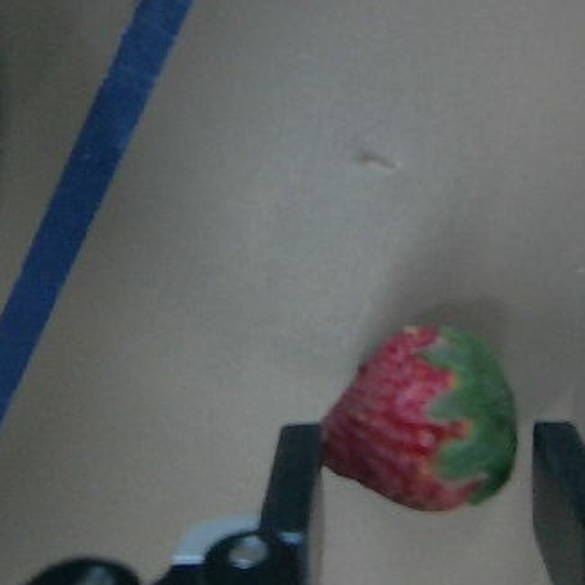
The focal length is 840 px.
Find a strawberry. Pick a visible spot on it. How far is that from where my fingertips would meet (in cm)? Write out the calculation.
Where the fingertips would meet: at (426, 474), depth: about 16.0 cm
Strawberry: at (422, 431), depth: about 14.1 cm
Ahead = object depth - fingertip depth = 14.1 - 16.0 = -1.9 cm
Right of the fingertips: about -0.2 cm
Down from the fingertips: about -1.4 cm
Straight-line distance = sqrt(ahead^2 + right^2 + down^2) = sqrt((-1.9)^2 + (-0.2)^2 + (-1.4)^2) = 2.4 cm
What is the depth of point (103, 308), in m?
0.173
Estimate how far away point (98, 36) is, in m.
0.160
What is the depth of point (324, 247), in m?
0.163
